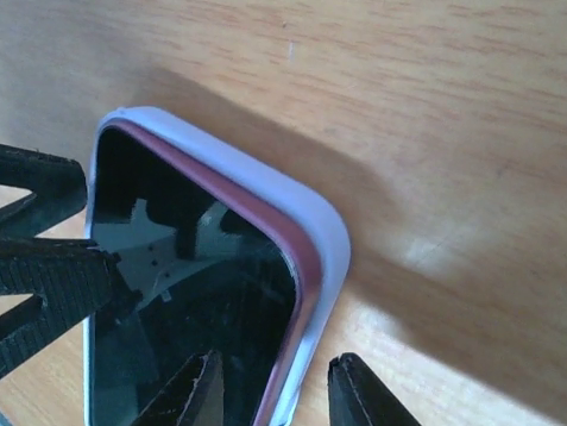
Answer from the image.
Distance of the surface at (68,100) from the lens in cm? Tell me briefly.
I'd say 15.2 cm.
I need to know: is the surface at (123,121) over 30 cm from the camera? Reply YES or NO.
NO.
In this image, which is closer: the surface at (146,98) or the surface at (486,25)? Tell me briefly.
The surface at (486,25) sits closer.
